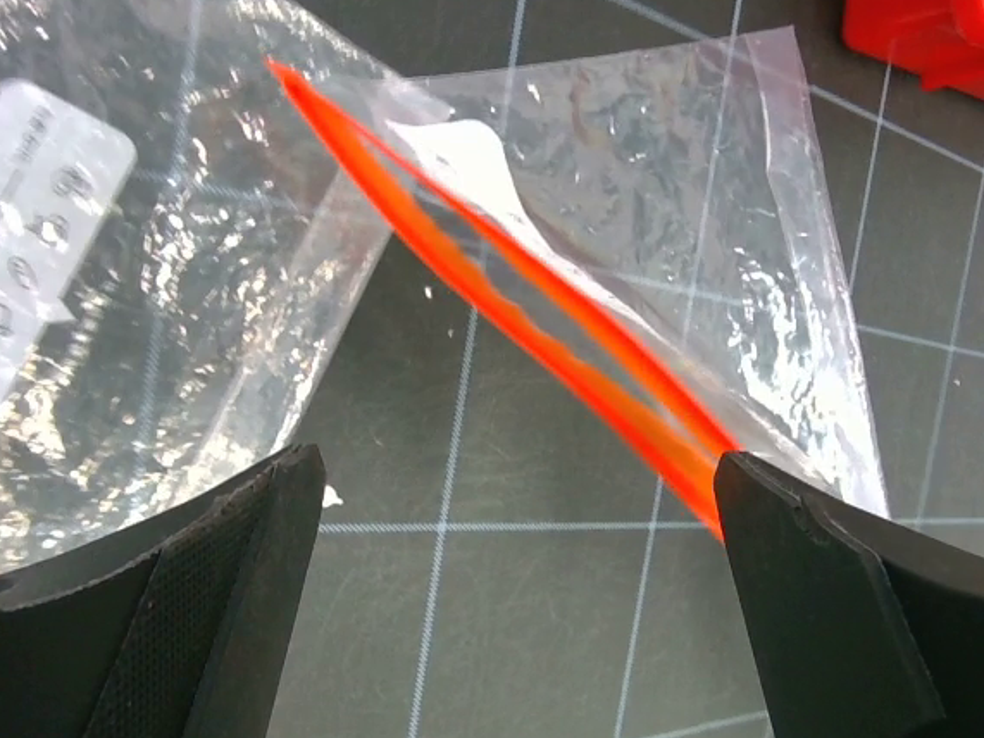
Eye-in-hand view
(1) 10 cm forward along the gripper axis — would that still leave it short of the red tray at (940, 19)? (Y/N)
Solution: Y
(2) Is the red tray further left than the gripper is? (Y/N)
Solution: N
